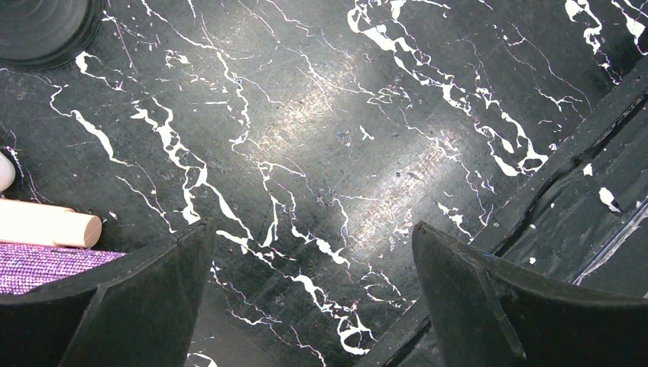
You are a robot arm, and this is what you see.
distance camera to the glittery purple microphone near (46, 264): 0.22 meters.
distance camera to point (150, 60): 0.27 meters.
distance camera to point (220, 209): 0.27 meters.
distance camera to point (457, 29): 0.29 meters.
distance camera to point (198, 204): 0.27 meters.
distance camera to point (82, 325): 0.07 meters.
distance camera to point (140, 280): 0.09 meters.
